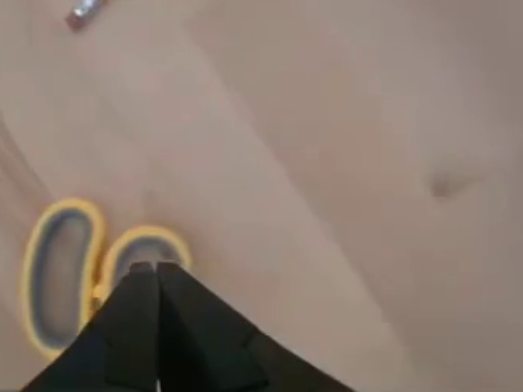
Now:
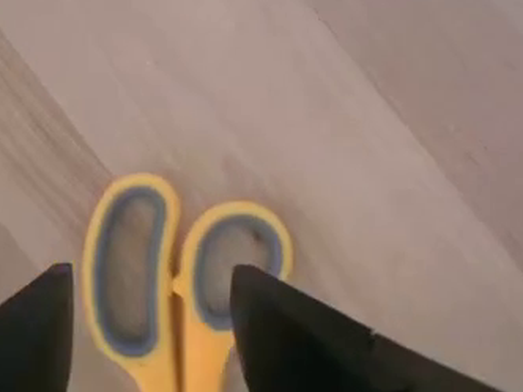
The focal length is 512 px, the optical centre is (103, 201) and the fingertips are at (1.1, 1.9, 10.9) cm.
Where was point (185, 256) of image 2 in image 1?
[106, 267]
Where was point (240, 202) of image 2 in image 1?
[152, 226]
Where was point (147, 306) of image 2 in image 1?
[73, 307]
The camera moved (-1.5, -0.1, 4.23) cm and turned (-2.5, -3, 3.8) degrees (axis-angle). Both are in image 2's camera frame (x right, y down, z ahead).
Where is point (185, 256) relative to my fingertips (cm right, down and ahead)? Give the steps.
Same point in image 1: (106, 267)
Lens distortion: small
Without the rotation = (106, 267) rotated by (2.5, 3, -3.8) degrees = (136, 243)
Shift in x = 136 - 185 = -49 px
Pixels from centre = 136 - 103 = 33 px
Depth = (focal length * move right - pixels from centre * move ahead) / shift = (512 * (-1.5) - 33 * 4.23) / (-49) = (-768 - 139.59) / (-49) = -907.59 / (-49) = 18.5 cm
Right of the camera = (x - centre x) * depth / focal length = (185 - 103) * 18.5 / 512 = 3.0 cm
Down from the camera = (y - centre y) * depth / focal length = (256 - 201) * 18.5 / 512 = 2.0 cm
Offset = (right, down, depth) - fingertips = (3.0, 2.0, 18.5) - (1.1, 1.9, 10.9) = (1.9, 0.1, 7.6) cm
Would the fingertips close on that exact spot? no
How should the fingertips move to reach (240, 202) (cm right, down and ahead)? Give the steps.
Same point in image 1: (152, 226)
Lens distortion: small
Without the rotation = (152, 226) rotated by (2.5, 3, -3.8) degrees = (180, 200)
Shift in x = 180 - 240 = -60 px
Pixels from centre = 180 - 103 = 77 px
Depth = (focal length * move right - pixels from centre * move ahead) / shift = (512 * (-1.5) - 77 * 4.23) / (-60) = (-768 - 325.71) / (-60) = -1093.71 / (-60) = 18.2 cm
Right of the camera = (x - centre x) * depth / focal length = (240 - 103) * 18.2 / 512 = 4.9 cm
Down from the camera = (y - centre y) * depth / focal length = (202 - 201) * 18.2 / 512 = 0.0 cm
Offset = (right, down, depth) - fingertips = (4.9, 0.0, 18.2) - (1.1, 1.9, 10.9) = (3.8, -1.9, 7.3) cm
Would the fingertips close on that exact spot? no
